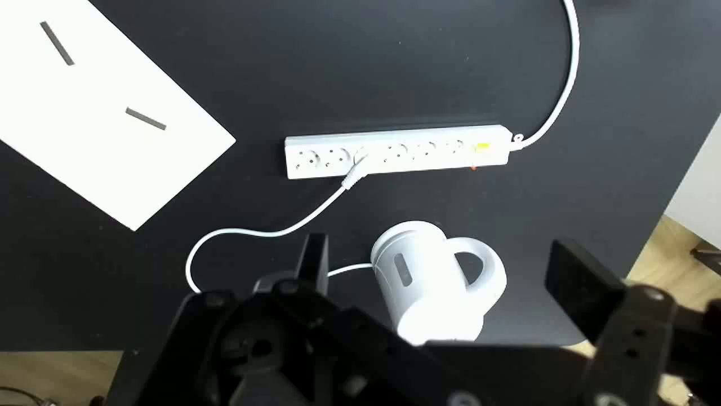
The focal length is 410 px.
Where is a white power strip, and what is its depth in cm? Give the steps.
Location: (452, 147)
Endpoints: (286, 158), (510, 144)
Apparent size = sqrt((510 - 286)^2 + (158 - 144)^2) = 224 px
Real size: about 32.3 cm
Depth = focal length * real size / apparent size = 410 * 32.3 / 224 = 59.1 cm
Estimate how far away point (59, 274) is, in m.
0.634
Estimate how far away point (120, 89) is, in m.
0.519
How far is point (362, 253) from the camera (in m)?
0.704
